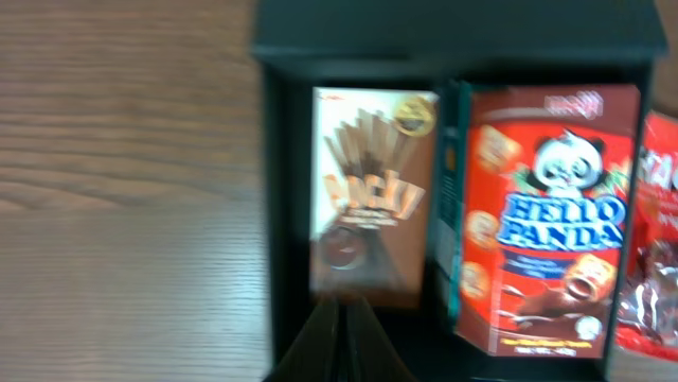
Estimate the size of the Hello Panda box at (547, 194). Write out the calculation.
Real span ≈ 13.9 cm
Opposite edges: (537, 355), (554, 87)
Span in the image = √((554 - 537)² + (355 - 87)²) = 269 px
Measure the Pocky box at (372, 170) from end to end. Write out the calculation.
Real span ≈ 13.9 cm
Opposite edges: (366, 295), (376, 90)
Span in the image = √((376 - 366)² + (295 - 90)²) = 205 px
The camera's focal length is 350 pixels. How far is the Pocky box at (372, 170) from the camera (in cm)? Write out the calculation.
Distance from the camera = focal length · real span / span in the image = 350 · 13.9 / 205 = 23.7 cm
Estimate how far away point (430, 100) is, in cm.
21.9
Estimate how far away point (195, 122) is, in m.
0.25
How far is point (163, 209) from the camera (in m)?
0.26
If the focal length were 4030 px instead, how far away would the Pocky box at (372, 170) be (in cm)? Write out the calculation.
Distance from the camera = focal length · real span / span in the image = 4030 · 13.9 / 205 = 273.3 cm
